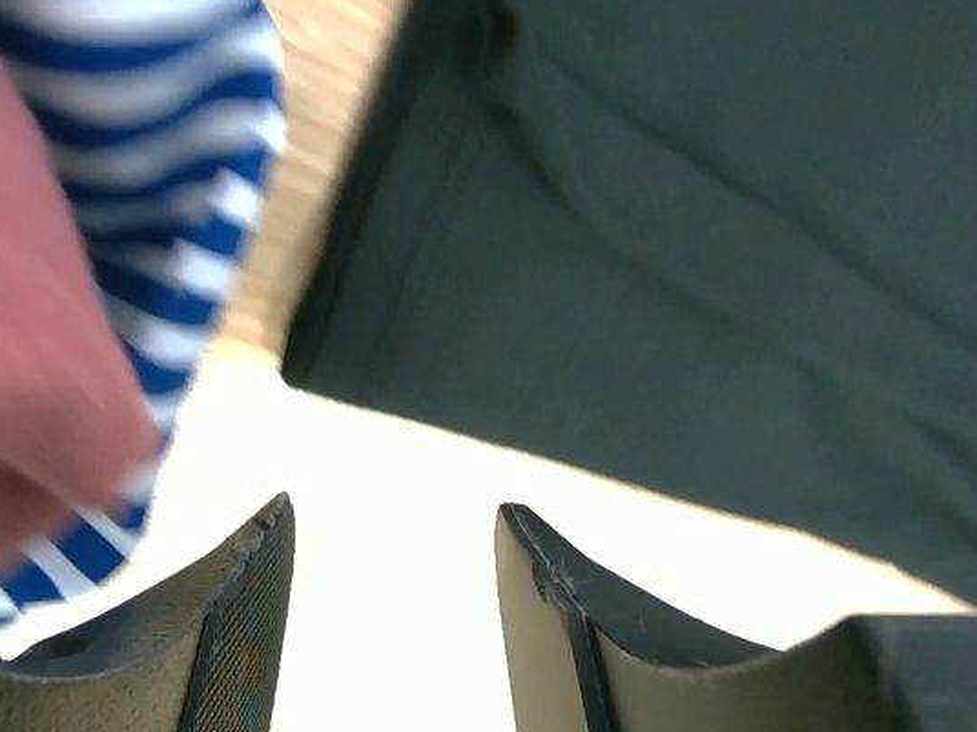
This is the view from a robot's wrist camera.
How much approach distance remains between the fingertips and the black cloth near (662,237)?
=> 8.4 cm
What's the distance from the claw tips to the striped cloth near (148,81)?
=> 9.3 cm
Is the black cloth near (662,237) within 4 cm of the gripper's line of approach?
=> No
